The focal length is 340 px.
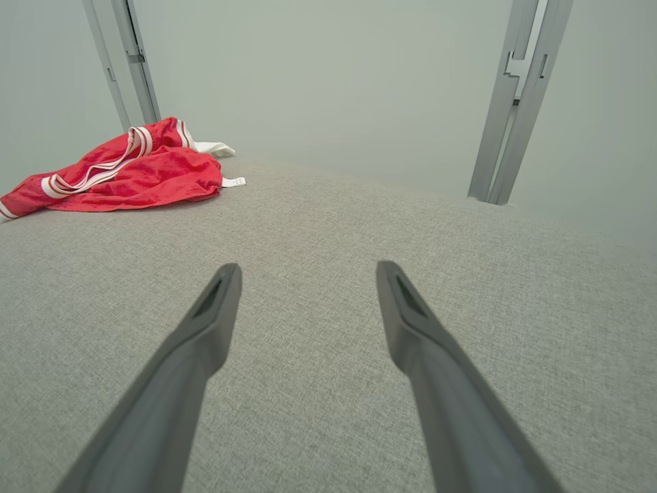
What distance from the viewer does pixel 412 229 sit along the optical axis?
0.34 meters

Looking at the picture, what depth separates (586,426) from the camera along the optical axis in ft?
0.61

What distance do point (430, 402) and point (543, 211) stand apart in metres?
0.71

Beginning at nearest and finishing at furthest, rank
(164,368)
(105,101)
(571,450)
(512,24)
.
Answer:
(164,368)
(571,450)
(512,24)
(105,101)

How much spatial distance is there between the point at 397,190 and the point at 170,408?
1.344 ft

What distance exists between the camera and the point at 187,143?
490 mm

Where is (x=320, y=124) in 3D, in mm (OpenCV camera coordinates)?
(-19, -289, 799)

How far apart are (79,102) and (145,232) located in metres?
0.84

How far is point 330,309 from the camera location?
25.2 centimetres

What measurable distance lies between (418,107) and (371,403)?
62.3cm

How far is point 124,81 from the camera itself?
97.5 centimetres

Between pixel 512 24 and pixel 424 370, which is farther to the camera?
pixel 512 24

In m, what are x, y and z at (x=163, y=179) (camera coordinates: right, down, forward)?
(-0.217, -0.089, 0.426)

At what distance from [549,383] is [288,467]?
15.7cm

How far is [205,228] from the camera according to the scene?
34.6cm

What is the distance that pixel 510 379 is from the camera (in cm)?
20.8

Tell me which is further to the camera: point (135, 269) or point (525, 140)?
point (525, 140)

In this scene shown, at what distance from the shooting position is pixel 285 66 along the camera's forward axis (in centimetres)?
77.4

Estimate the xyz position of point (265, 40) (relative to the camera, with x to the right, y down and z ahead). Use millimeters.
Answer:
(-146, -479, 765)

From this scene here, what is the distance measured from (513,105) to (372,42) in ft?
0.93

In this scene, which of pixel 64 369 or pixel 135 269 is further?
pixel 135 269

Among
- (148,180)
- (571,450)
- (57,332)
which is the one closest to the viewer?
(571,450)

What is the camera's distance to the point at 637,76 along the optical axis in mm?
512
